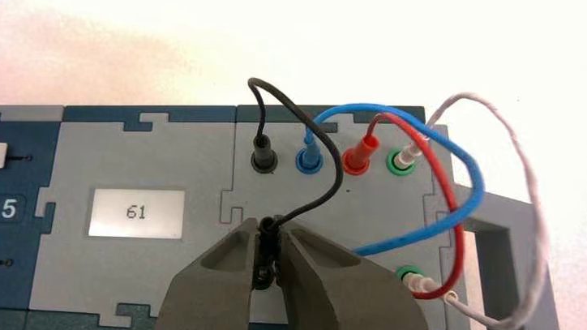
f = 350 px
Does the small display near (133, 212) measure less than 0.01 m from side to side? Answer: No
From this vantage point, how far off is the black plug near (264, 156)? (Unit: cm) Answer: 16.5 cm
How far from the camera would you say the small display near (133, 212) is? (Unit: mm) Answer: 183 mm
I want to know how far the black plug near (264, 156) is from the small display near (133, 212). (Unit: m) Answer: 0.077 m
